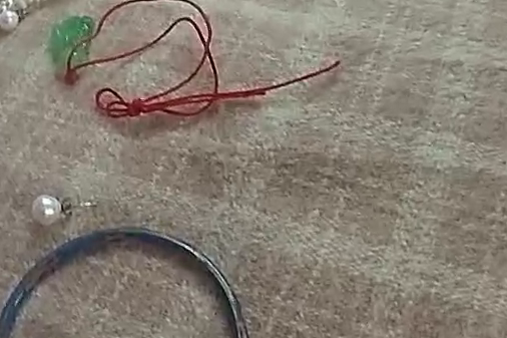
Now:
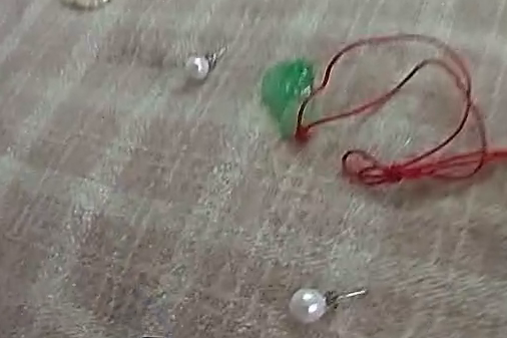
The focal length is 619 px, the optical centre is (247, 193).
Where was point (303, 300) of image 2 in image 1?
[42, 204]
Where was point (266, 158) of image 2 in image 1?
[38, 94]
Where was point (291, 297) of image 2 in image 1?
[34, 202]
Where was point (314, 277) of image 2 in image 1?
[57, 189]
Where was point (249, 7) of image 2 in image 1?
out of view
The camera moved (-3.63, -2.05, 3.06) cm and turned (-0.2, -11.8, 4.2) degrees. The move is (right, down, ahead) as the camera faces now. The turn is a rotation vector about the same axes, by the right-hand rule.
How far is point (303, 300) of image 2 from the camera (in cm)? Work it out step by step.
In image 1: (42, 204)
Lens distortion: too large to triangulate
Depth ≈ 15.3 cm
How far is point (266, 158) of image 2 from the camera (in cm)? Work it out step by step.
In image 1: (38, 94)
Lens distortion: too large to triangulate
Depth ≈ 18.2 cm
